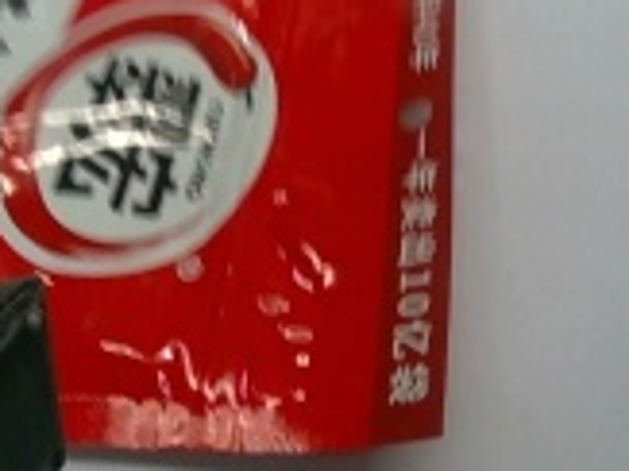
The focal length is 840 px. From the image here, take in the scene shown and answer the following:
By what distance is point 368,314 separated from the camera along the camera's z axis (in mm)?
170

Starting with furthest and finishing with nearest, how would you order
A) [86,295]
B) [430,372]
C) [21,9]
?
[21,9] → [86,295] → [430,372]

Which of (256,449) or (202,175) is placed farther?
(202,175)

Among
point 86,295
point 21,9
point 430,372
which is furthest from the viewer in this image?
point 21,9

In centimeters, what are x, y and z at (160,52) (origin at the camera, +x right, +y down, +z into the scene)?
(-3.9, -4.7, 22.2)

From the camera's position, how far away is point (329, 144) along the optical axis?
0.20m

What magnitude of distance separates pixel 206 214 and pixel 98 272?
0.086ft

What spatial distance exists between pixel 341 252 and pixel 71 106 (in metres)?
0.08

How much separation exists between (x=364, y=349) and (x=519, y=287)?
0.154 feet

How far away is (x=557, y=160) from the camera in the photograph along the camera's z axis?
21.4cm

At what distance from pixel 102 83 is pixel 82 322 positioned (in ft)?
0.23

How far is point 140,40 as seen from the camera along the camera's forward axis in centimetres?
22.5

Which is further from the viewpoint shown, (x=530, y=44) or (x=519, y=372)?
(x=530, y=44)

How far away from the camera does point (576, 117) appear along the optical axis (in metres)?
0.22

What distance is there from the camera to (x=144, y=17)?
231 millimetres

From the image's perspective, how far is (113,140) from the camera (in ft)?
0.67

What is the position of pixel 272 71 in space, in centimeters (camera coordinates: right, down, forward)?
(-1.0, -4.2, 21.6)

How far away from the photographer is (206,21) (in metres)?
0.23

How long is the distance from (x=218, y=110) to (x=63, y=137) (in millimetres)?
37

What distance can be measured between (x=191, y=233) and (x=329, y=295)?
35 mm

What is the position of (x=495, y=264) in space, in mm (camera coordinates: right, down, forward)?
(43, 7, 196)

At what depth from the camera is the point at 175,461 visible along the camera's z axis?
0.17m

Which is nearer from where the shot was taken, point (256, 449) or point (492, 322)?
point (256, 449)
